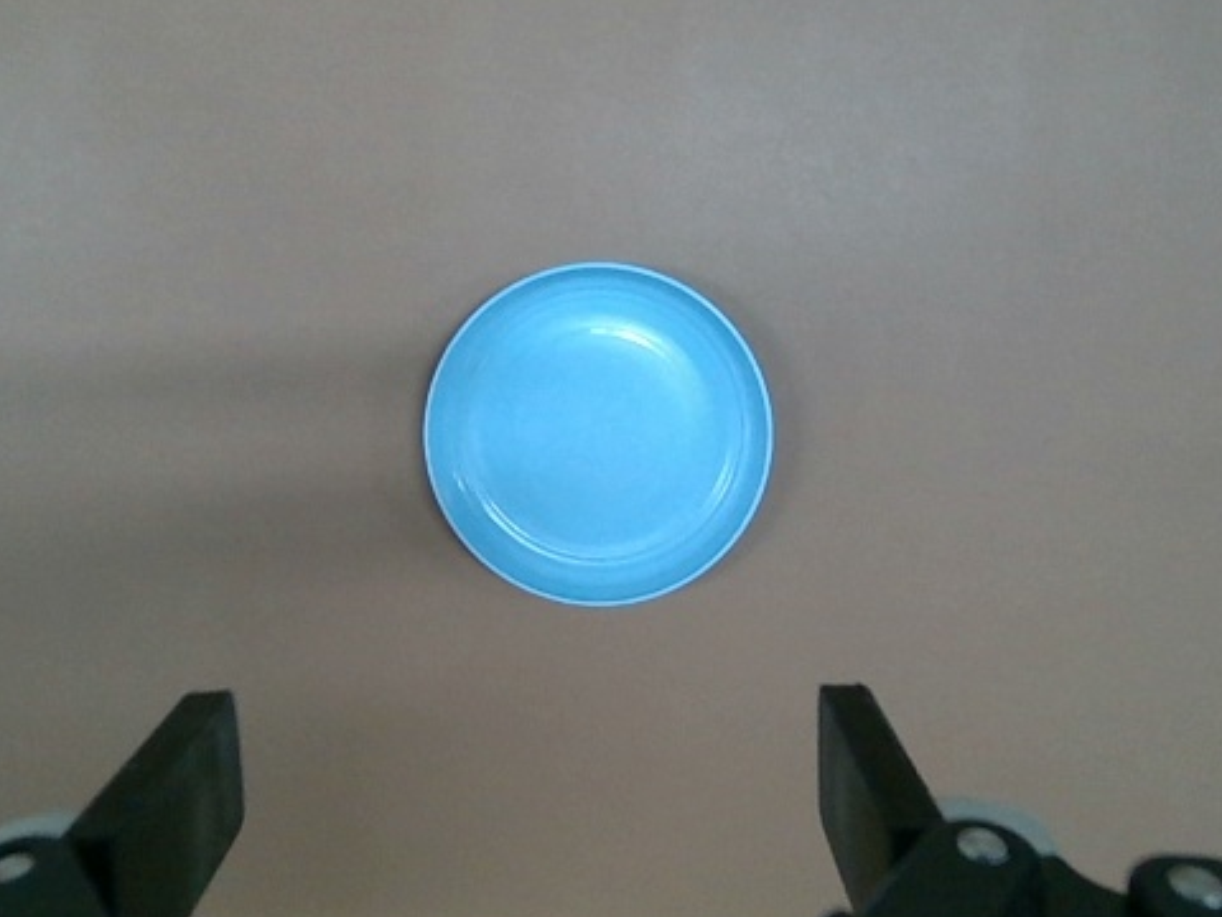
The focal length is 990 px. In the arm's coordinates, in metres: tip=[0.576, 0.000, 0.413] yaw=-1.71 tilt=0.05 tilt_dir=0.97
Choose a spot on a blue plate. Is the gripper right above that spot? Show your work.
Blue plate: pixel (599, 403)
Where the gripper would land: (600, 378)
Error right in the picture ≈ -0.001 m
Error up in the picture ≈ -0.015 m
Picture right, in the arm's axes = (cos(yaw), sin(yaw)) = (cos(-1.71), sin(-1.71)) = (-0.139, -0.990)
Picture up, in the arm's axes = (-sin(yaw), cos(yaw)) = (0.990, -0.139)
Move = error right * picture right + error up * picture up = -0.001 * (-0.139, -0.990) + (-0.015) * (0.990, -0.139) = (-0.015, 0.003) m
Target = tip + move = (0.576, 0.000) + (-0.015, 0.003) = (0.561, 0.003) m
Length of the move = sqrt((-0.015)^2 + 0.003^2) = 0.015 m
Lined up (within 0.02 m)? 0.015 < 0.02, so yes
